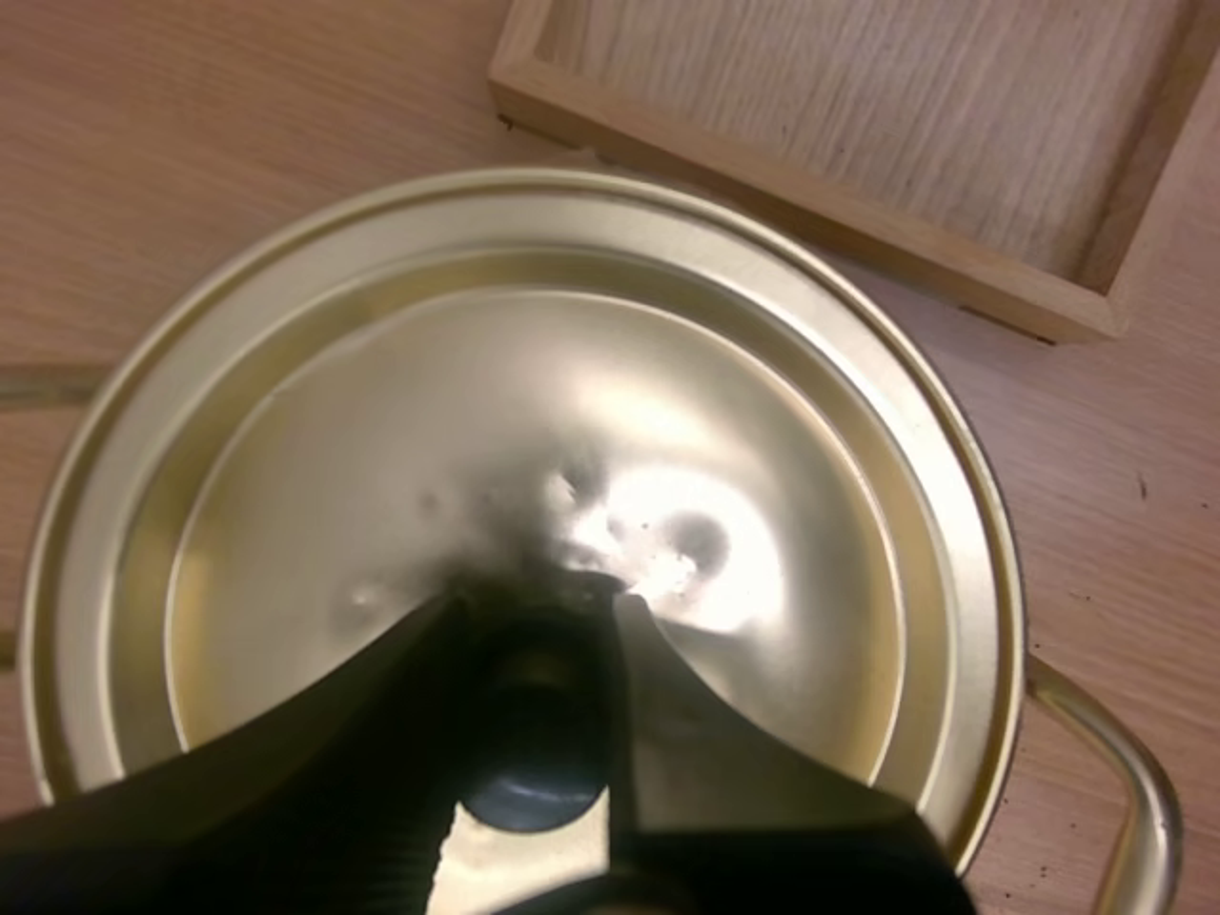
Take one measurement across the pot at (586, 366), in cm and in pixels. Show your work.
Physical size ≈ 16.0 cm
Edge pixels: (64, 460), (1017, 559)
Apparent size = sqrt((1017 - 64)^2 + (559 - 460)^2) = 958 px
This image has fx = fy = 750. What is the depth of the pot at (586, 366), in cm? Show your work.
Distance = focal length * physical size / apparent size = 750 * 16.0 / 958 = 12.5 cm
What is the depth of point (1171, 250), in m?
0.199
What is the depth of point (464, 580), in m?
0.132
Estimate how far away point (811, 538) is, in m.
0.133
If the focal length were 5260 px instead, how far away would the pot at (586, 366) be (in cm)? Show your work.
Distance = focal length * physical size / apparent size = 5260 * 16.0 / 958 = 87.8 cm
